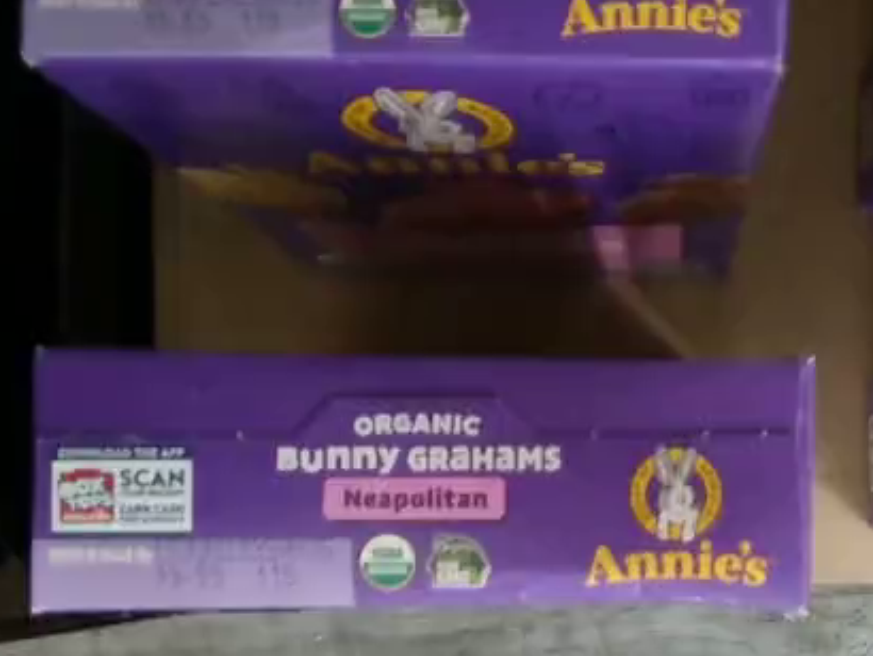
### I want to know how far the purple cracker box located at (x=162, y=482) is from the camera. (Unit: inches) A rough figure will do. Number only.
9

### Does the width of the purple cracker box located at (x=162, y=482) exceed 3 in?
no

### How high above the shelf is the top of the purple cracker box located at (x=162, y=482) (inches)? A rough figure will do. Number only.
8

